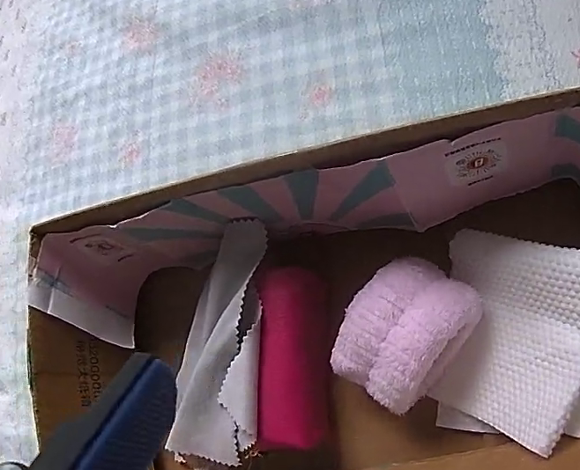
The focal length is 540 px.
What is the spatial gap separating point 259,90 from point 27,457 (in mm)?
363

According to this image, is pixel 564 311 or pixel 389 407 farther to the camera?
pixel 389 407

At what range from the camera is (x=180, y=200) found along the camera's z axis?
0.27 m

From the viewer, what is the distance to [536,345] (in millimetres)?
239

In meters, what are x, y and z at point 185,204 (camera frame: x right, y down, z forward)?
(-0.054, -0.015, 0.273)

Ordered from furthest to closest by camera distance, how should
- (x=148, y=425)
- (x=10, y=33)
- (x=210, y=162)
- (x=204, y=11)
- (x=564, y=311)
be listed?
(x=10, y=33) > (x=204, y=11) > (x=210, y=162) > (x=564, y=311) > (x=148, y=425)

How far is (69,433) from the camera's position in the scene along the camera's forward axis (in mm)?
91

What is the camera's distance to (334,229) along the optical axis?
1.014ft

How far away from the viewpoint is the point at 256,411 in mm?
275

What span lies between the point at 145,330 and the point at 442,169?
0.23 meters

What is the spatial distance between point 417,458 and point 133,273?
0.21 meters

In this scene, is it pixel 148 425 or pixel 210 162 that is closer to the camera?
pixel 148 425

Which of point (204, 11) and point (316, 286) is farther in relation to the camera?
point (204, 11)

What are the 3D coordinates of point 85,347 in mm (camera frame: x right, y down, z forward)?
(-129, 69, 317)

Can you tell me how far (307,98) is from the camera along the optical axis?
1.181ft

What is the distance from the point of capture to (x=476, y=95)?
1.019 feet

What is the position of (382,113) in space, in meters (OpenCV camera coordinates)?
(0.058, -0.077, 0.333)

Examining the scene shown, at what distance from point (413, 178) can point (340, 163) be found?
36mm

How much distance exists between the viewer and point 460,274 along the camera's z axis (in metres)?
0.28

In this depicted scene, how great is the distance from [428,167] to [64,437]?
19.2 cm

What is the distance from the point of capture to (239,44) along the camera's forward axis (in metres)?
0.40

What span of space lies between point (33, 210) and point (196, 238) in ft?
0.78

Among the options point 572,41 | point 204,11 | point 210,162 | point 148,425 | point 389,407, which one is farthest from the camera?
point 204,11
